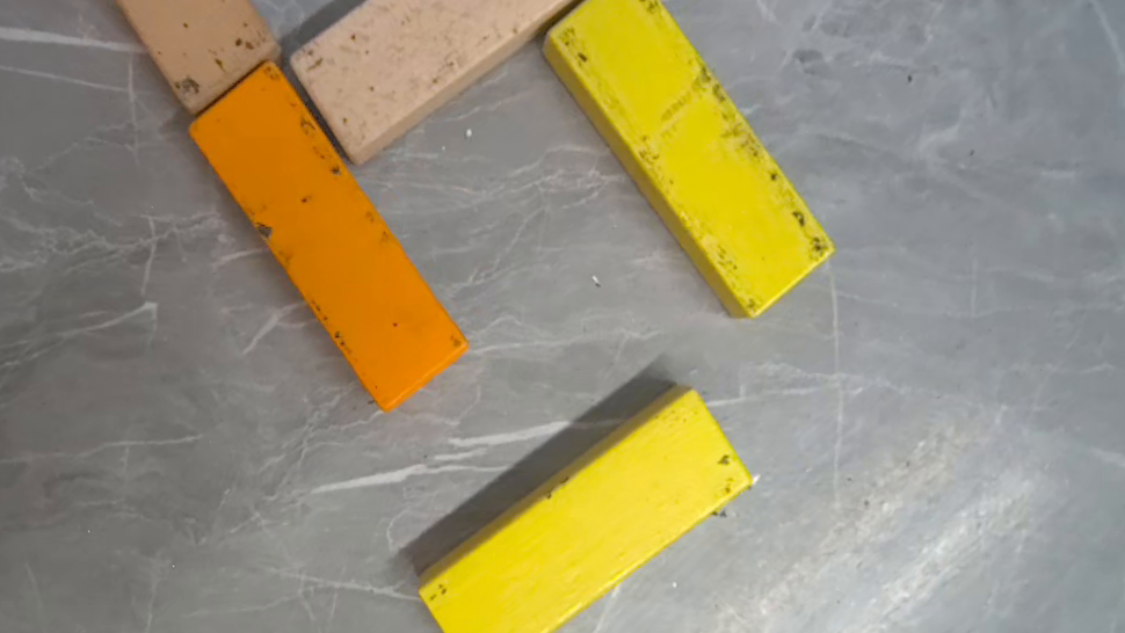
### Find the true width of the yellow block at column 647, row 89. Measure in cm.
3.2 cm.

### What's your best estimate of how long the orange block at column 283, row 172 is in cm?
8.7 cm.

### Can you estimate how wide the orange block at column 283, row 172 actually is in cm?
2.8 cm.

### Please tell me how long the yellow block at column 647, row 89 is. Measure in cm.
8.9 cm.

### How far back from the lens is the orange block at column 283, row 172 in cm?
20.3 cm.

